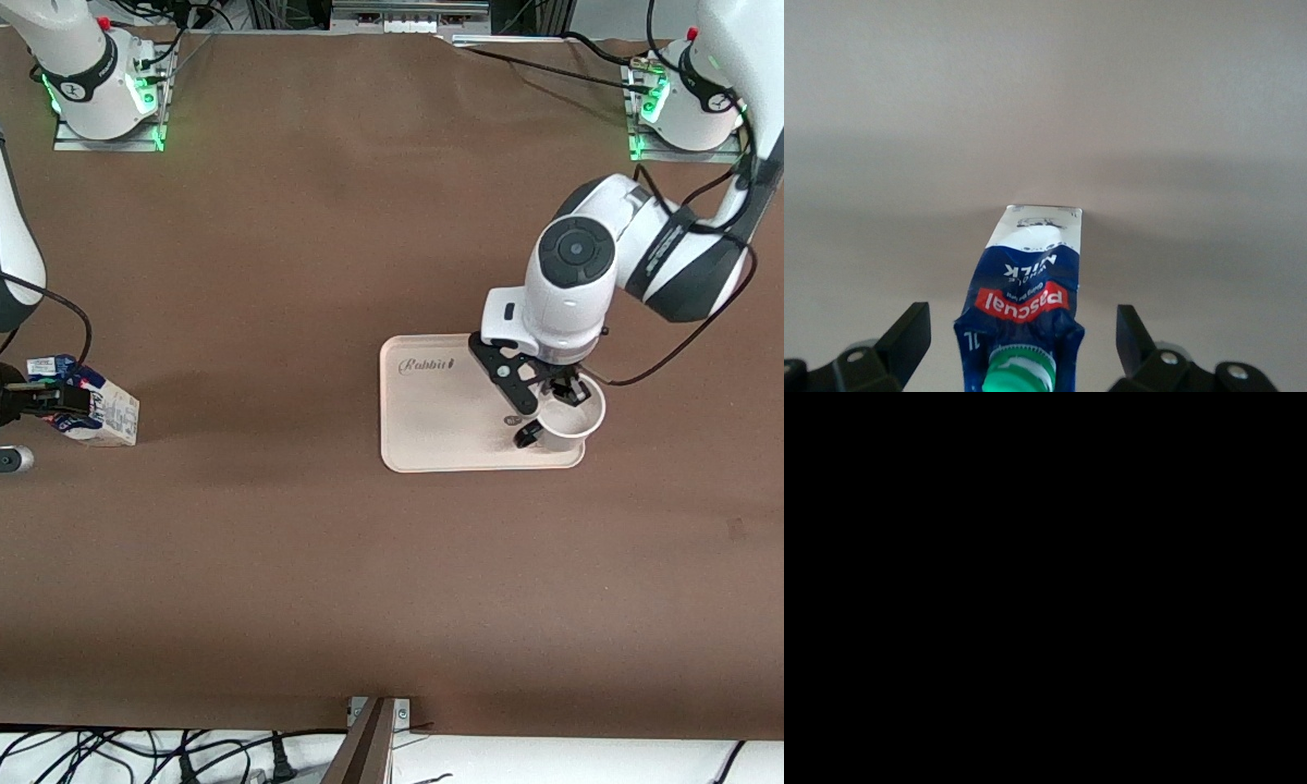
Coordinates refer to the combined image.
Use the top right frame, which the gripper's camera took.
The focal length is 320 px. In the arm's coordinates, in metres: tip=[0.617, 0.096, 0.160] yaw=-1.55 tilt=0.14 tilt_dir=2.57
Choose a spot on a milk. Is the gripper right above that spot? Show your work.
Milk: at (1025, 318)
Spot straight below the gripper: (1026, 312)
Gap right in the picture ~ 0.001 m
Gap up in the picture ~ 0.001 m
Picture right, in the arm's axes = (cos(yaw), sin(yaw)) = (cos(-1.55), sin(-1.55)) = (0.021, -1.000)
Picture up, in the arm's axes = (-sin(yaw), cos(yaw)) = (1.000, 0.021)
Move = gap right * picture right + gap up * picture up = 0.001 * (0.021, -1.000) + 0.001 * (1.000, 0.021) = (0.001, -0.001) m
New position = tip + move = (0.617, 0.096) + (0.001, -0.001) = (0.618, 0.095) m
Length of the move = sqrt(0.001**2 + (-0.001)**2) = 0.001 m
Lined up (within 0.02 m)? 0.001 < 0.02, so yes
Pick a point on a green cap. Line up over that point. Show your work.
Green cap: at (1019, 376)
Spot straight below the gripper: (1026, 312)
Gap right in the picture ~ 0.002 m
Gap up in the picture ~ -0.009 m
Picture right, in the arm's axes = (cos(yaw), sin(yaw)) = (cos(-1.55), sin(-1.55)) = (0.021, -1.000)
Picture up, in the arm's axes = (-sin(yaw), cos(yaw)) = (1.000, 0.021)
Move = gap right * picture right + gap up * picture up = 0.002 * (0.021, -1.000) + (-0.009) * (1.000, 0.021) = (-0.009, -0.002) m
New position = tip + move = (0.617, 0.096) + (-0.009, -0.002) = (0.608, 0.094) m
Length of the move = sqrt((-0.009)**2 + (-0.002)**2) = 0.009 m
Already lined up (within 0.02 m)? 0.009 < 0.02, so yes
